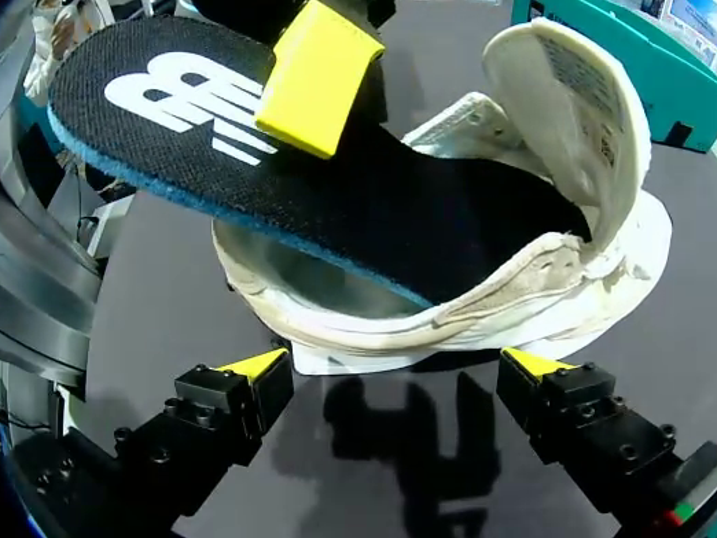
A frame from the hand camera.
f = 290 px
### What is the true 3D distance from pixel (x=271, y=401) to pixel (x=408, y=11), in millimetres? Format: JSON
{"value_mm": 755}

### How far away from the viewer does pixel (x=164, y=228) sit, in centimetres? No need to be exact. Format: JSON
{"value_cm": 26}

